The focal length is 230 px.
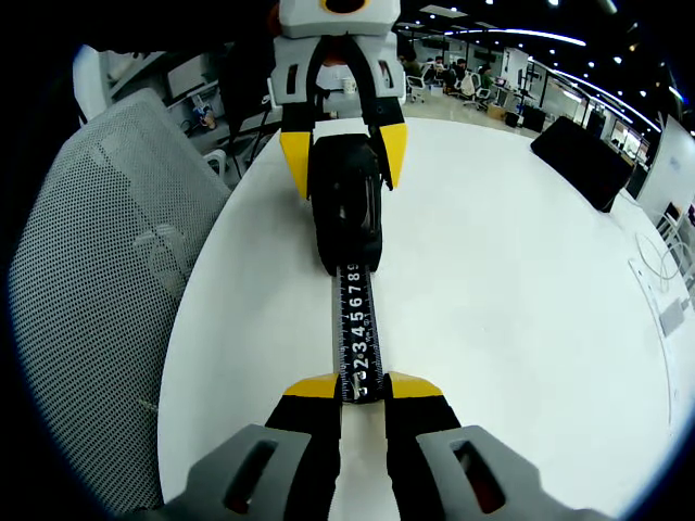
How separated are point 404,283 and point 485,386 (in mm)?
93

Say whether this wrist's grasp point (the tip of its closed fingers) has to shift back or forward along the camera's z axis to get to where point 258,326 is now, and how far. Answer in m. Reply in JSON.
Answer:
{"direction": "forward", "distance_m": 0.022}

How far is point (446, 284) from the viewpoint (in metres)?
0.162

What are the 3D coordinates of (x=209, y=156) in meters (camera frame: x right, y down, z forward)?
(-0.717, -0.535, 0.860)

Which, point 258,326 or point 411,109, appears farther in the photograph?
point 411,109

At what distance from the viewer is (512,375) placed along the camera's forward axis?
11.4cm

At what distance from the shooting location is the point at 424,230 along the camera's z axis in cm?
19.8

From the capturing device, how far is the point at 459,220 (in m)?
0.205

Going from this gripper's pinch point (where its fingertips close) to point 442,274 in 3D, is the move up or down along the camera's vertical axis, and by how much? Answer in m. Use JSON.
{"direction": "up", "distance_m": 0.056}

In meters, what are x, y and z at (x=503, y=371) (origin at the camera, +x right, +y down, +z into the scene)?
(0.096, 0.069, 0.117)

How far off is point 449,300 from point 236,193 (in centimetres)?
27.3

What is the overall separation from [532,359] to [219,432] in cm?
21.5

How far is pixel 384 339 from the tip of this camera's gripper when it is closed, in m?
0.025

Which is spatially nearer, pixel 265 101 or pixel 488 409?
pixel 488 409

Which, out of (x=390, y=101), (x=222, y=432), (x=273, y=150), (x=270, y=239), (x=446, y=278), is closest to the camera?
(x=222, y=432)

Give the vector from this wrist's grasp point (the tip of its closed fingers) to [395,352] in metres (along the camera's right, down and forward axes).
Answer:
(0.020, -0.009, 0.008)

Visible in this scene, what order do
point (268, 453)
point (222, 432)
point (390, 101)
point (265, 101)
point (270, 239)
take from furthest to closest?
point (265, 101)
point (270, 239)
point (390, 101)
point (222, 432)
point (268, 453)

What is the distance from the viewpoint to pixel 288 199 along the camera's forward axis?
0.787 feet

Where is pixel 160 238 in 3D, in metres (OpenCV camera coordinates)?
(-0.194, -0.028, 0.166)

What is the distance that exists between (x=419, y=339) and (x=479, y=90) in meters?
5.128

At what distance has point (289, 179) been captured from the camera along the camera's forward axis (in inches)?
10.54

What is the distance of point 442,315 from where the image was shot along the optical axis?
0.482 ft

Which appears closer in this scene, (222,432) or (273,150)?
(222,432)

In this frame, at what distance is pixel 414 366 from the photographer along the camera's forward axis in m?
0.127

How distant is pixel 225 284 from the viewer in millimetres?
170

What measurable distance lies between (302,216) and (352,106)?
862 millimetres

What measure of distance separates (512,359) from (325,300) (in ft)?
0.454
